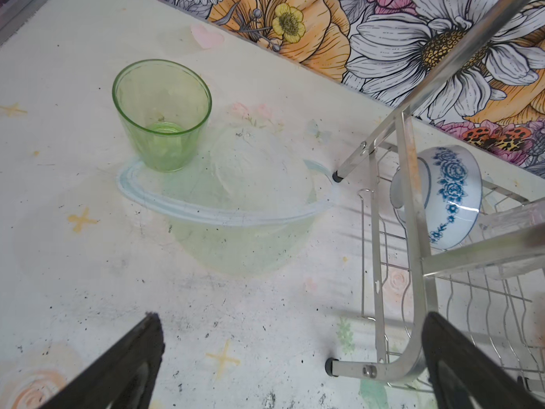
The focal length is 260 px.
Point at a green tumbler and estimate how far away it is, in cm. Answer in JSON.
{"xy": [171, 86], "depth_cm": 27.9}
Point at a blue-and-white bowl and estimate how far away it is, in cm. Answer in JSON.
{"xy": [448, 167], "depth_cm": 28.1}
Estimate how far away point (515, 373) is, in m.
0.380
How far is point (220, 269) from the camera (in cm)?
28.7
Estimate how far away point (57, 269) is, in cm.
23.5
